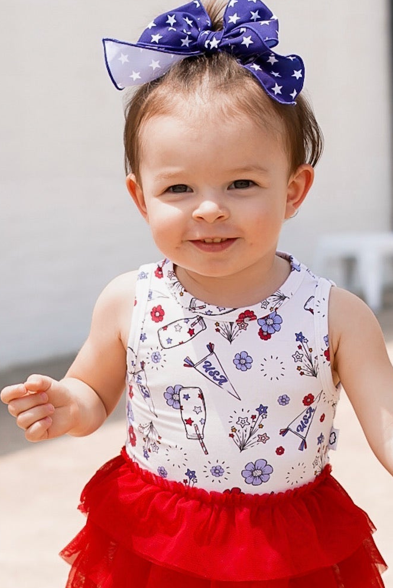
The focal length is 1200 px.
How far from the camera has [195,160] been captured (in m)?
1.60

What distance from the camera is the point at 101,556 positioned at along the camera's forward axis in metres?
1.74

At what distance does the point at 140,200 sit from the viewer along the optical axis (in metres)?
1.77

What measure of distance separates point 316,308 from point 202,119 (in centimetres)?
32

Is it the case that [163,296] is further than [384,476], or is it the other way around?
[384,476]

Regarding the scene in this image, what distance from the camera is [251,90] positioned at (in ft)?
5.34

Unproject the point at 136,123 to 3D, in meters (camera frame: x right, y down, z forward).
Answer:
(-0.08, -0.24, 1.69)

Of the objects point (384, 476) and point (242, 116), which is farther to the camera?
point (384, 476)

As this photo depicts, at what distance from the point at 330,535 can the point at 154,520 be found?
25cm

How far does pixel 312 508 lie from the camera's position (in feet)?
5.57

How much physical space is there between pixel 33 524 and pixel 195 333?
203 cm

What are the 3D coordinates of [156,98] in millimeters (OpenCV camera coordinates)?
(-56, -268, 1654)

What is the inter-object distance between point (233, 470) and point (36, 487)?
2401 mm

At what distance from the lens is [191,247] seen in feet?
5.36

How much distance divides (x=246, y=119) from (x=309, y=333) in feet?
1.03

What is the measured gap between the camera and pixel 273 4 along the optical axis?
8159 mm

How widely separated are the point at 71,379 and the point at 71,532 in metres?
1.77

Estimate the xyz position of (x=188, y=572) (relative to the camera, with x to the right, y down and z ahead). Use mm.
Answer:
(-11, 380, 1630)

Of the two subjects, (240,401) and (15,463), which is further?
(15,463)

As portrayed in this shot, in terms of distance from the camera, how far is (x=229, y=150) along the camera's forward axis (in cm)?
160

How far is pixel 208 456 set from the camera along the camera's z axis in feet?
5.54
